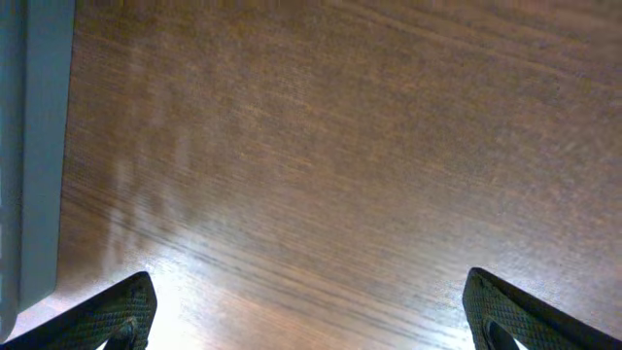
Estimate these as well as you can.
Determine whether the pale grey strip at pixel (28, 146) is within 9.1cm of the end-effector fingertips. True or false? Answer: false
